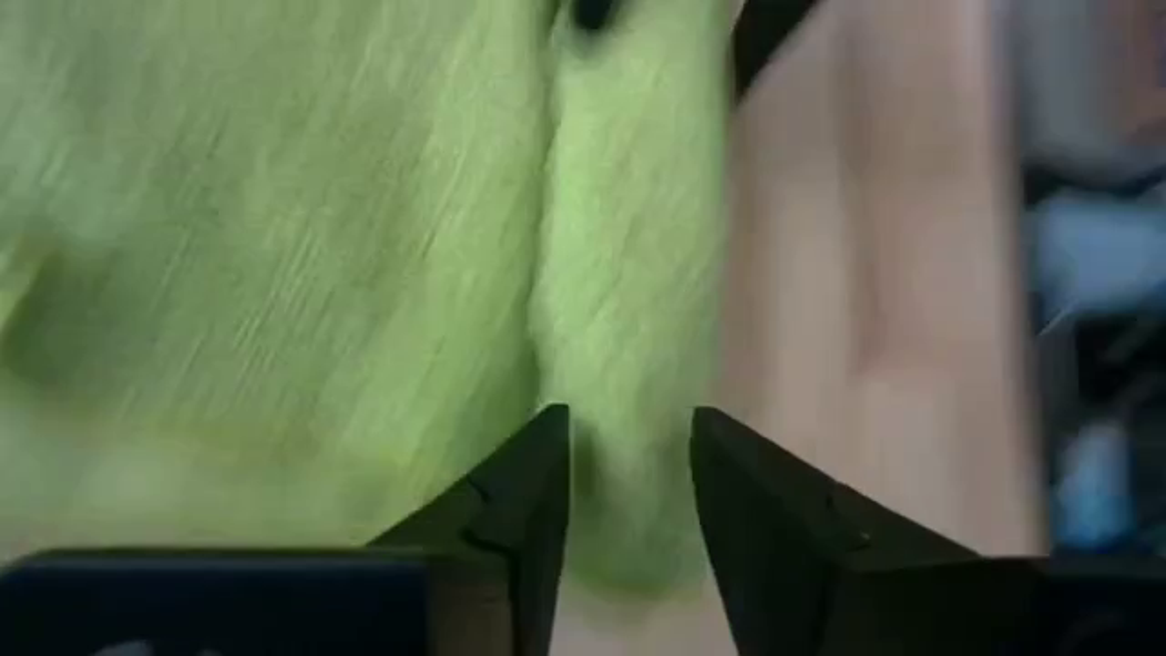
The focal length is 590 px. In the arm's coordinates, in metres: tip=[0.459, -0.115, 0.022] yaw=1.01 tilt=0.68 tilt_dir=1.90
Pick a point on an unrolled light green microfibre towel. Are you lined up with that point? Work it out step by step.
Unrolled light green microfibre towel: pixel (361, 210)
Going straight down, the gripper lands at: (641, 435)
Gap right in the picture ≈ -0.049 m
Gap up in the picture ≈ 0.042 m
Picture right, in the arm's axes = (cos(yaw), sin(yaw)) = (cos(1.01), sin(1.01)) = (0.532, 0.847)
Picture up, in the arm's axes = (-sin(yaw), cos(yaw)) = (-0.847, 0.532)
Move = gap right × picture right + gap up × picture up = -0.049 × (0.532, 0.847) + 0.042 × (-0.847, 0.532) = (-0.062, -0.019) m
Target = tip + move = (0.459, -0.115) + (-0.062, -0.019) = (0.397, -0.134) m
Length of the move = √((-0.062)² + (-0.019)²) = 0.065 m
Lined up (within 0.02 m)? 0.065 ≥ 0.02, so no
